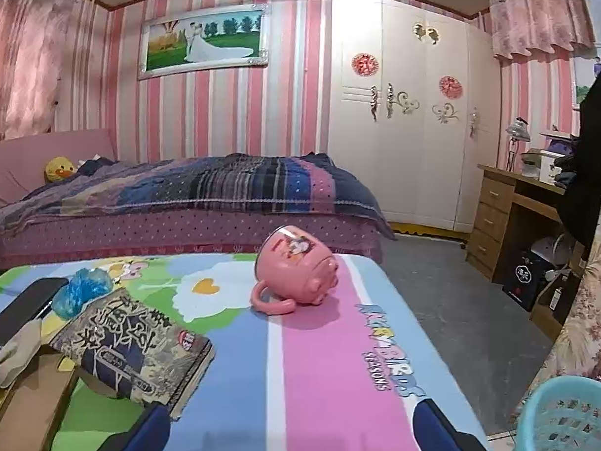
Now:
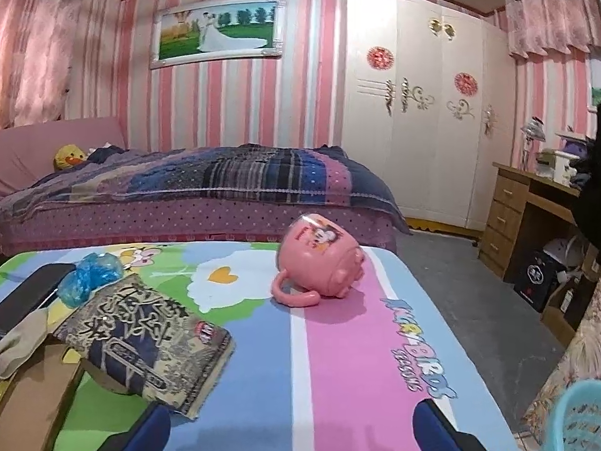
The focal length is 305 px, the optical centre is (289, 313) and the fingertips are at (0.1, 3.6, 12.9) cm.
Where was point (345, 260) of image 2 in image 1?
[318, 270]
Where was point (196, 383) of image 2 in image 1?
[179, 386]
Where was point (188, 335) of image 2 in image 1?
[171, 343]
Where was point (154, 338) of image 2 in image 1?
[140, 346]
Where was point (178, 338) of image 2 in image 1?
[162, 346]
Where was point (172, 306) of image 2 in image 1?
[157, 317]
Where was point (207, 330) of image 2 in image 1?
[189, 338]
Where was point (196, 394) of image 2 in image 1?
[179, 396]
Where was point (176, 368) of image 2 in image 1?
[160, 373]
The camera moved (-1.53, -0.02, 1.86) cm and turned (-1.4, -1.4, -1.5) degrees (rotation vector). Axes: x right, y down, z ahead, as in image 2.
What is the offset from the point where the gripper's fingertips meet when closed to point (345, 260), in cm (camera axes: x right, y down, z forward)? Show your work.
Same point in image 1: (318, 270)
Lens distortion: small
With the camera's turn undone = (318, 270) rotated by (1.4, 1.4, 1.5) degrees = (327, 263)
Parallax in x = 327 − 345 = -18 px
Pixels from centre = 327 − 289 = 38 px
Depth = (focal length × move right − pixels from centre × move ahead) ÷ parallax = (305 × (-1.53) − 38 × 1.86) ÷ (-18) = (-466.65 − 70.68) ÷ (-18) = -537.33 ÷ (-18) = 29.9 cm
Right of the camera ≈ 5.6 cm
Down from the camera ≈ -5.3 cm
Offset = (right, down, depth) − fingertips = (5.6, -5.3, 29.9) − (0.1, 3.6, 12.9) = (5.5, -8.9, 17.0) cm
Between the fingers? no
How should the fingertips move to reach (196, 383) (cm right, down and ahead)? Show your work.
Same point in image 1: (179, 386)
Lens distortion: too large to triangulate
Estimated depth ≈ 19.9 cm
Right of the camera ≈ -6.4 cm
Down from the camera ≈ 4.8 cm
Offset = (right, down, depth) − fingertips = (-6.4, 4.8, 19.9) − (0.1, 3.6, 12.9) = (-6.5, 1.2, 7.0) cm
Between the fingers? no
